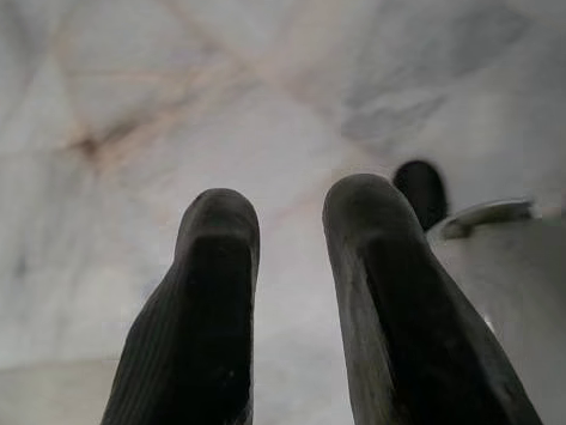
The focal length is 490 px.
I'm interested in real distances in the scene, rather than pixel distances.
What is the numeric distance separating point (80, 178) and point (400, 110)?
454mm

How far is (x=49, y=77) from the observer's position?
698mm

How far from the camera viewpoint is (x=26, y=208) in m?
0.727

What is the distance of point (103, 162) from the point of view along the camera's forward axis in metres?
0.685

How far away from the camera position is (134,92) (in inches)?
26.12

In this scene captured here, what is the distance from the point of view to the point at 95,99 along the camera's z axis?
0.676m

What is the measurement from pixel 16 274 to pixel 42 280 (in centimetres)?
4.9

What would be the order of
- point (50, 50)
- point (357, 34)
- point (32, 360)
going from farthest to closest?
1. point (32, 360)
2. point (50, 50)
3. point (357, 34)

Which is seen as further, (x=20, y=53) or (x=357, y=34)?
(x=20, y=53)

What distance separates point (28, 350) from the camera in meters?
0.780

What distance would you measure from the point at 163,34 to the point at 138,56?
1.85 inches

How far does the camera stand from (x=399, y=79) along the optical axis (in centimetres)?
63.0

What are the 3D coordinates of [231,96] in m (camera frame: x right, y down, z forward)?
(-0.069, -0.155, 0.650)

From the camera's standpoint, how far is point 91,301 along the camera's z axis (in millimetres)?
731

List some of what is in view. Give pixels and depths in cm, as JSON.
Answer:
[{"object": "marble floor", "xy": [170, 79], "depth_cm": 65.4}]

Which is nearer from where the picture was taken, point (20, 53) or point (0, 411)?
point (20, 53)

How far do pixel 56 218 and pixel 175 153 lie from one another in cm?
21.2

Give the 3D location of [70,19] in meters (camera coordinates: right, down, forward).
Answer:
(-0.311, -0.281, 0.689)
